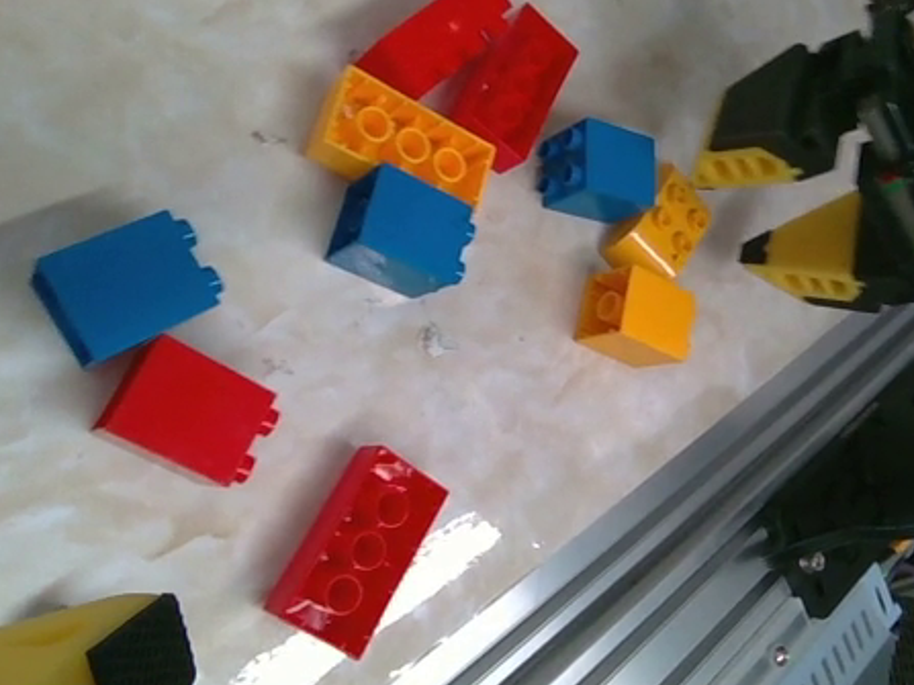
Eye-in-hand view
Q1. For my lab report, what is the width of the blue brick seen at (x=405, y=232), in meters? Roughly is fine. Format: JSON
A1. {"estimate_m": 0.05}

Q2. Which one is less deep in the scene, the blue lego seen at (x=113, y=289) or the blue brick seen at (x=405, y=232)? Format: JSON
A2. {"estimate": "blue lego"}

